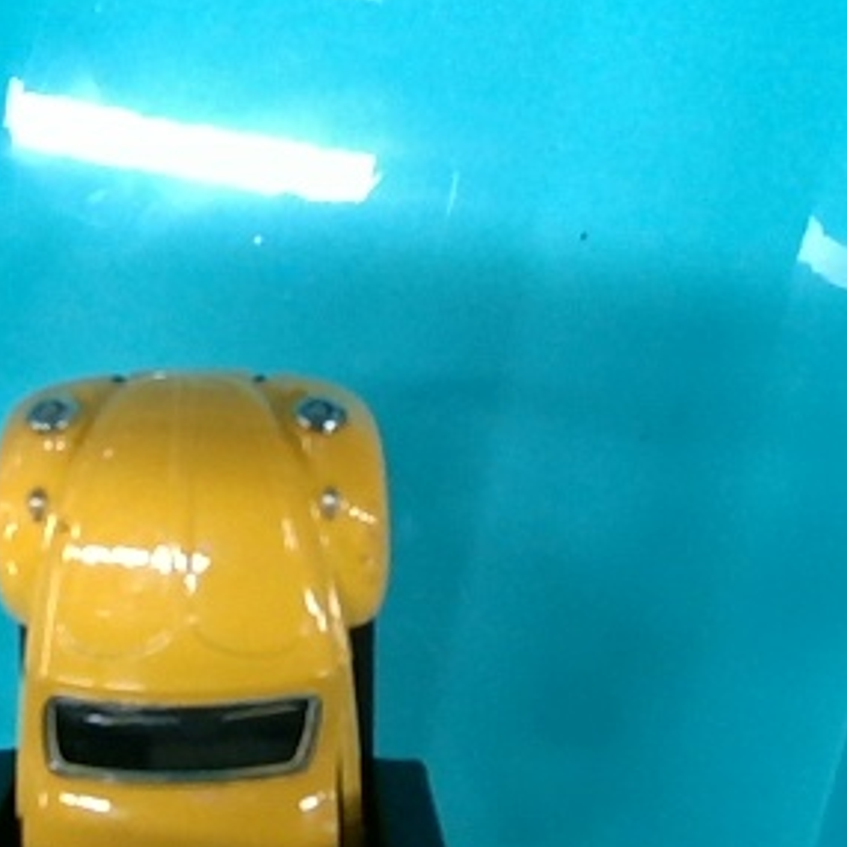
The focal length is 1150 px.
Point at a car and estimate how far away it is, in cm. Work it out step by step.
Pixel: (191, 540)
Endpoints: (19, 749), (362, 749)
Size in the image = 362 − 19 = 343 px
Physical size ≈ 3.9 cm
Depth = focal length × physical size ÷ size in the image = 1150 × 3.9 ÷ 343 = 13.1 cm
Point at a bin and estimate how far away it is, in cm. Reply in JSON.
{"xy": [679, 96], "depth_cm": 23.9}
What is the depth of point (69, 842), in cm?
12.7
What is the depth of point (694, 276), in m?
0.245
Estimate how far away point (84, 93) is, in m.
0.242
